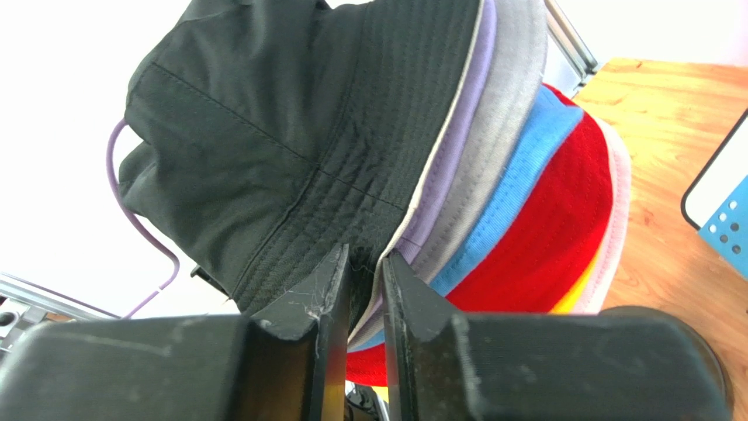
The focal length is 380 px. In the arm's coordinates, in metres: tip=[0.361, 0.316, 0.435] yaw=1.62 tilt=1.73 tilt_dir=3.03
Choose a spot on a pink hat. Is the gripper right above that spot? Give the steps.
Pink hat: at (619, 201)
Where the gripper would land: (367, 252)
Error right in the picture ≈ 0.082 m
Error up in the picture ≈ 0.020 m
Picture right, in the arm's axes = (cos(yaw), sin(yaw)) = (cos(1.62), sin(1.62)) = (-0.049, 0.999)
Picture up, in the arm's axes = (-sin(yaw), cos(yaw)) = (-0.999, -0.049)
Move = error right × picture right + error up × picture up = 0.082 × (-0.049, 0.999) + 0.020 × (-0.999, -0.049) = (-0.024, 0.081) m
Target = tip + move = (0.361, 0.316) + (-0.024, 0.081) = (0.337, 0.397) m
Distance to move = √((-0.024)² + 0.081²) = 0.084 m
Lined up (within 0.02 m)? 0.084 ≥ 0.02, so no
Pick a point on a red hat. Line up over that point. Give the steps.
Red hat: at (563, 228)
Where the gripper would land: (367, 252)
Error right in the picture ≈ 0.060 m
Error up in the picture ≈ 0.009 m
Picture right, in the arm's axes = (cos(yaw), sin(yaw)) = (cos(1.62), sin(1.62)) = (-0.049, 0.999)
Picture up, in the arm's axes = (-sin(yaw), cos(yaw)) = (-0.999, -0.049)
Move = error right × picture right + error up × picture up = 0.060 × (-0.049, 0.999) + 0.009 × (-0.999, -0.049) = (-0.012, 0.059) m
Target = tip + move = (0.361, 0.316) + (-0.012, 0.059) = (0.349, 0.375) m
Distance to move = √((-0.012)² + 0.059²) = 0.060 m
Already lined up (within 0.02 m)? 0.060 ≥ 0.02, so no
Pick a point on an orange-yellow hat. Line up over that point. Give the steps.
Orange-yellow hat: at (575, 298)
Where the gripper would land: (367, 252)
Error right in the picture ≈ 0.045 m
Error up in the picture ≈ -0.001 m
Picture right, in the arm's axes = (cos(yaw), sin(yaw)) = (cos(1.62), sin(1.62)) = (-0.049, 0.999)
Picture up, in the arm's axes = (-sin(yaw), cos(yaw)) = (-0.999, -0.049)
Move = error right × picture right + error up × picture up = 0.045 × (-0.049, 0.999) + (-0.001) × (-0.999, -0.049) = (-0.001, 0.045) m
Target = tip + move = (0.361, 0.316) + (-0.001, 0.045) = (0.360, 0.361) m
Distance to move = √((-0.001)² + 0.045²) = 0.045 m
Already lined up (within 0.02 m)? 0.045 ≥ 0.02, so no
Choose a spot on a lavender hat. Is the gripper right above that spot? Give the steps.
Lavender hat: at (448, 166)
Where the gripper would land: (367, 252)
Error right in the picture ≈ 0.044 m
Error up in the picture ≈ 0.009 m
Picture right, in the arm's axes = (cos(yaw), sin(yaw)) = (cos(1.62), sin(1.62)) = (-0.049, 0.999)
Picture up, in the arm's axes = (-sin(yaw), cos(yaw)) = (-0.999, -0.049)
Move = error right × picture right + error up × picture up = 0.044 × (-0.049, 0.999) + 0.009 × (-0.999, -0.049) = (-0.011, 0.044) m
Target = tip + move = (0.361, 0.316) + (-0.011, 0.044) = (0.350, 0.360) m
Distance to move = √((-0.011)² + 0.044²) = 0.045 m
Lined up (within 0.02 m)? 0.045 ≥ 0.02, so no
